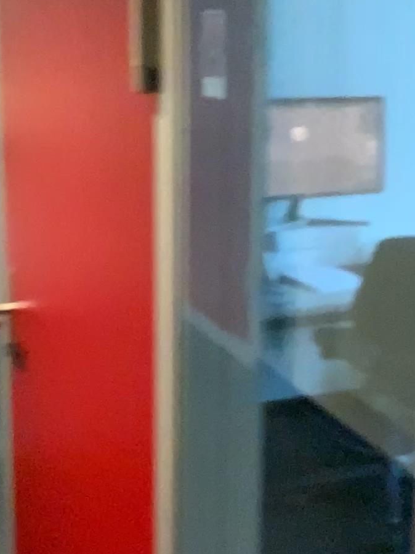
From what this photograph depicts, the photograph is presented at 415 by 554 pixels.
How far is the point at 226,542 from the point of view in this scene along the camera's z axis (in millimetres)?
1043

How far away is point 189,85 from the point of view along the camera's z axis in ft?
3.15

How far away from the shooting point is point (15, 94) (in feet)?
5.86

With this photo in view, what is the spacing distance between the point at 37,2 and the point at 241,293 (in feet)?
2.44

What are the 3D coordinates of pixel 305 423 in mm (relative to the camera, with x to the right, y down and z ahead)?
(104, 153, 1049)

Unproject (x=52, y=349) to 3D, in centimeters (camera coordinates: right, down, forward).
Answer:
(-26, 12, 170)

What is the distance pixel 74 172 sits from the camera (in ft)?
4.62

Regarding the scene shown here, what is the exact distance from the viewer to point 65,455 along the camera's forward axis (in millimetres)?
1674

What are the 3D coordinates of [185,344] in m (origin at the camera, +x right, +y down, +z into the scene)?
(-0.02, 0.07, 1.01)

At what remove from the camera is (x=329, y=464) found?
106 centimetres

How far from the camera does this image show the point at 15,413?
2.08 metres

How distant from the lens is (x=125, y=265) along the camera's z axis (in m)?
1.18

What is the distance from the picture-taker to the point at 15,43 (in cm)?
173
